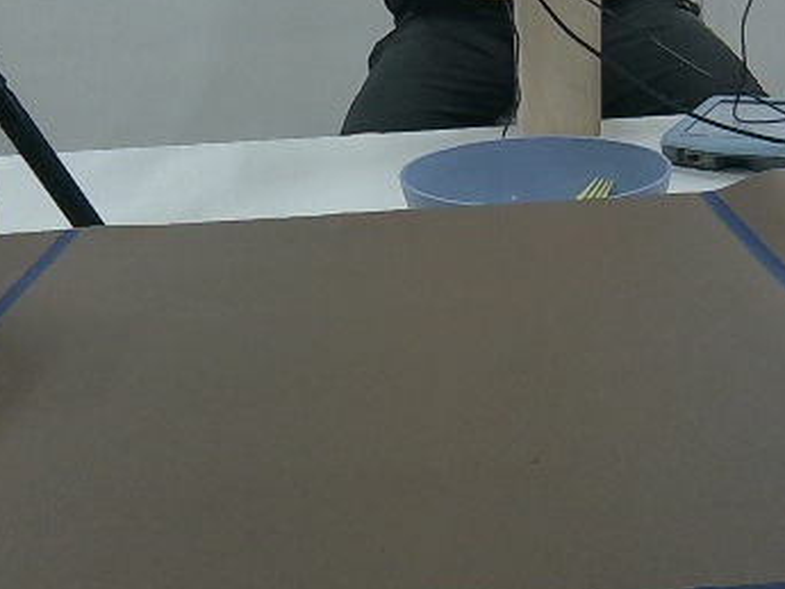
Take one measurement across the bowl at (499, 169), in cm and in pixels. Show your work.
Real span ~ 19.7 cm
Edge pixels: (401, 176), (666, 162)
Span in the image = sqrt((666 - 401)**2 + (176 - 162)**2) = 265 px
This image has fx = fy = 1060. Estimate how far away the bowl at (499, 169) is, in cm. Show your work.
Distance from the camera = focal length * real span / span in the image = 1060 * 19.7 / 265 = 78.8 cm
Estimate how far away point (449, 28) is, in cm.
154.6
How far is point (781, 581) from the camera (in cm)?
31.1
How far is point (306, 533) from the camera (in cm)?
34.7
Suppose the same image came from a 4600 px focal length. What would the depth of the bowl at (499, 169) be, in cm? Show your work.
Distance from the camera = focal length * real span / span in the image = 4600 * 19.7 / 265 = 342.0 cm
